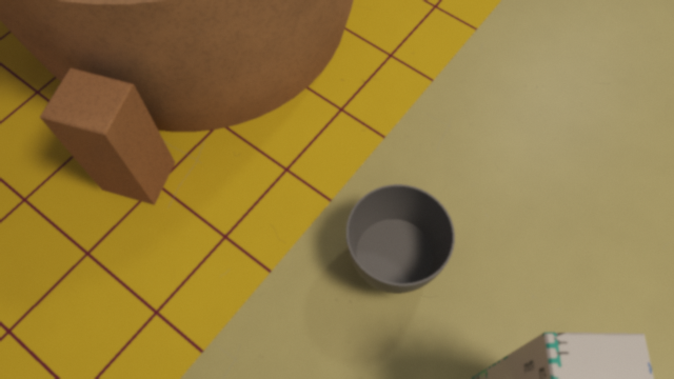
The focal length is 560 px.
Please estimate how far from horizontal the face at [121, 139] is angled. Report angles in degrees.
90°
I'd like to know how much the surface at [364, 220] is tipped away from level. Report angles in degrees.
77°
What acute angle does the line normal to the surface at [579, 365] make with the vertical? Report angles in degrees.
0°
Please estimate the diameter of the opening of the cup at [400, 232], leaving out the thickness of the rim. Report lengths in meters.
0.053 metres
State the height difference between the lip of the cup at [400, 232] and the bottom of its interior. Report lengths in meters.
0.033 metres
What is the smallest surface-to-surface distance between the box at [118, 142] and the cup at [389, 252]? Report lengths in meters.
0.116 metres
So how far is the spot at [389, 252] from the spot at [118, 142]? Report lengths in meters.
0.154 metres
